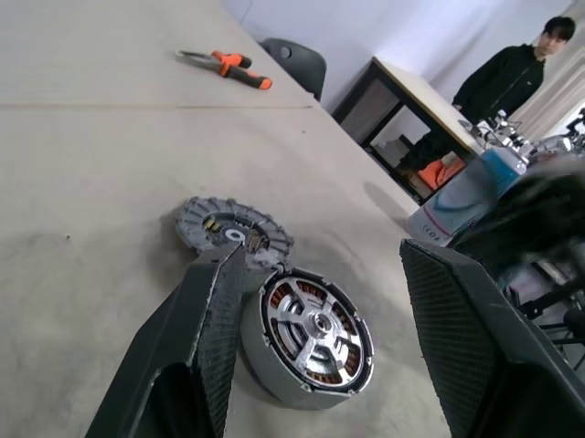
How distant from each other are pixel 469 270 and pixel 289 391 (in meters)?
0.170

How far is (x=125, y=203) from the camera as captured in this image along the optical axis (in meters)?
0.246

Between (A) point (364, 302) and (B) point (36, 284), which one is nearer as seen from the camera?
(B) point (36, 284)

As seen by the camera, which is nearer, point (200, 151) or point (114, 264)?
point (114, 264)

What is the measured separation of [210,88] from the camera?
44.0 cm

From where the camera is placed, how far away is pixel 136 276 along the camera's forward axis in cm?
21.7

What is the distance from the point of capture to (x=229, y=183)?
332mm

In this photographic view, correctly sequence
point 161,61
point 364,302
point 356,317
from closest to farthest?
point 356,317, point 364,302, point 161,61

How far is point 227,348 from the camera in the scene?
0.260 ft

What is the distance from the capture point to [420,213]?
0.528 meters

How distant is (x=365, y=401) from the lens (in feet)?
0.862

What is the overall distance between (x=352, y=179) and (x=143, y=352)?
0.482m

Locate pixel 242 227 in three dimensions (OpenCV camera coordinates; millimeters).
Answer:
(-36, 2, 280)

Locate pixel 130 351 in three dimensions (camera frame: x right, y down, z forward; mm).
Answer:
(-28, 23, 64)

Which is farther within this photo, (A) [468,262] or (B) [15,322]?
(B) [15,322]

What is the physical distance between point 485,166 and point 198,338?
0.498 metres

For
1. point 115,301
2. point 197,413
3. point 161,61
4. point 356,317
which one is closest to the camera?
point 197,413

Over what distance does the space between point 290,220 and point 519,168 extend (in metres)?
0.316

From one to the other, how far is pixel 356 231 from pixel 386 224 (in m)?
0.086

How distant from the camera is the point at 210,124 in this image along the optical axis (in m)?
0.381

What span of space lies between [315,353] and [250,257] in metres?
0.078

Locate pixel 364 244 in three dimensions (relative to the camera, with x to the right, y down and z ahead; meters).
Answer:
(0.087, 0.022, 0.412)

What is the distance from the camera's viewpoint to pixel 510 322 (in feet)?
0.207
